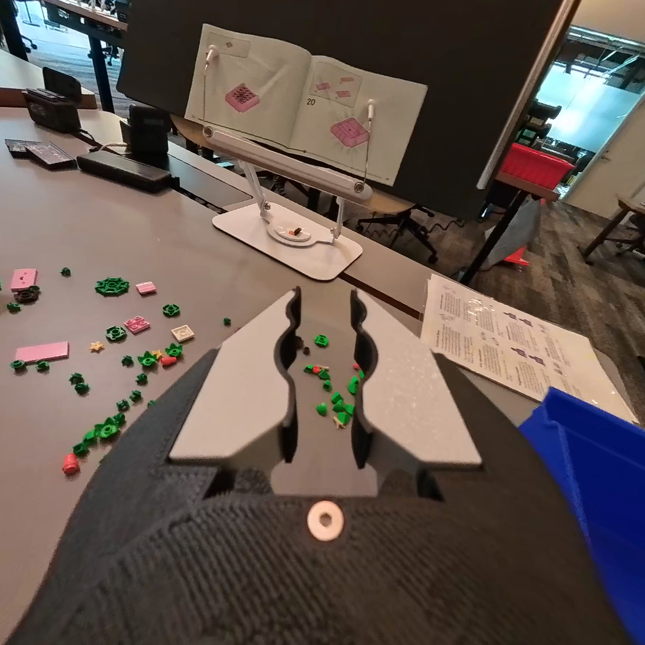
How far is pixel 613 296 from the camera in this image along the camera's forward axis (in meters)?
2.72

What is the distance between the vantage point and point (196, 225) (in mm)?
459

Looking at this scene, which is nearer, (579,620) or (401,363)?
(579,620)

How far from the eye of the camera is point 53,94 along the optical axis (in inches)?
22.19

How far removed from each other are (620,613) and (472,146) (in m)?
0.42

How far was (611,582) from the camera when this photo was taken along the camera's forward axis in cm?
22.3

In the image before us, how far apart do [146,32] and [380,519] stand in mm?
529

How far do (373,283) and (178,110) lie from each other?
13.45 inches

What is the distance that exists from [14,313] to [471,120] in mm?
489

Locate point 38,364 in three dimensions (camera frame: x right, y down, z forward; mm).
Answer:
(-226, 33, 240)

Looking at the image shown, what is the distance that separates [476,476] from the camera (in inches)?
2.37

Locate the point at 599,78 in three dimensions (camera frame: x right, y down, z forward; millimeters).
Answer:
(4653, -4081, 4739)

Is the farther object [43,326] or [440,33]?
[440,33]

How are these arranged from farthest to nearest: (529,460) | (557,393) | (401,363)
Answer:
1. (557,393)
2. (401,363)
3. (529,460)

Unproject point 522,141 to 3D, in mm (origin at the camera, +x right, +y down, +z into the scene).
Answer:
(1140, -1027, 1621)

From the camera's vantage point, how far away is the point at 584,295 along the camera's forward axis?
2548 mm

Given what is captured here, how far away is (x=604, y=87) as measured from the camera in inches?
187.38

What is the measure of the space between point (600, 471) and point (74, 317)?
1.548 ft

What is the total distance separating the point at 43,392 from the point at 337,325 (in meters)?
0.28

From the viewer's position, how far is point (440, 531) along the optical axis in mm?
49

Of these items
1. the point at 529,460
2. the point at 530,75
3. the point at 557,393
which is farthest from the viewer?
the point at 530,75

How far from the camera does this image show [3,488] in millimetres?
183

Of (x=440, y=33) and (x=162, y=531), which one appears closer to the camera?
(x=162, y=531)
